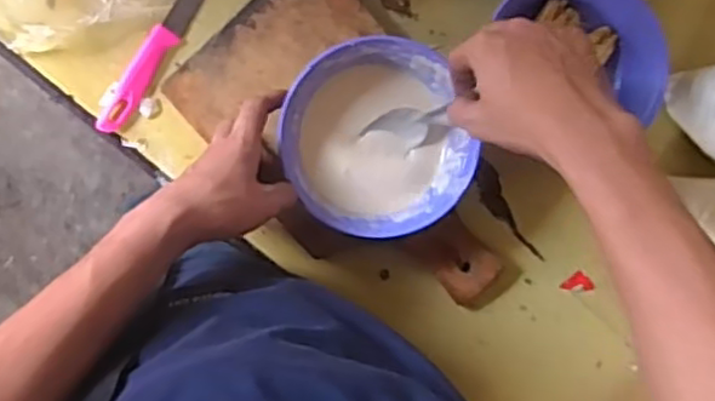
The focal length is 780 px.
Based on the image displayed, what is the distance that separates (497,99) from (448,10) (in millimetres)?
188

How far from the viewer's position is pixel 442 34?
65.4 cm

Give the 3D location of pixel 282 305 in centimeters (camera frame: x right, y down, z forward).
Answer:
(-4.8, 6.6, 49.4)

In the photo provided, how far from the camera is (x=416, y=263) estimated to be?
2.183 ft

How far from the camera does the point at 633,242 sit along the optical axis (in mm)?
413

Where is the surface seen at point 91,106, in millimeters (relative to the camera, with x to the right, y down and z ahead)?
(-215, -77, 621)

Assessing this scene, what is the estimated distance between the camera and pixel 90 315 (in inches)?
16.99

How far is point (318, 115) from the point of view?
618 millimetres

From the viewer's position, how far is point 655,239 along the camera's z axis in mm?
411

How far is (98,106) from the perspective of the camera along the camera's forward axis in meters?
0.620

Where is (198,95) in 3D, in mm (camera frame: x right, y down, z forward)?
(-128, -85, 619)

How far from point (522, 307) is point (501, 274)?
0.041 m

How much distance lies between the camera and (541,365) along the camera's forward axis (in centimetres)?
70.4

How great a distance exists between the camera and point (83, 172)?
1.449m

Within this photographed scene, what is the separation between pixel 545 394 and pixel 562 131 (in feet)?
1.099

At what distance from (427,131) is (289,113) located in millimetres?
115
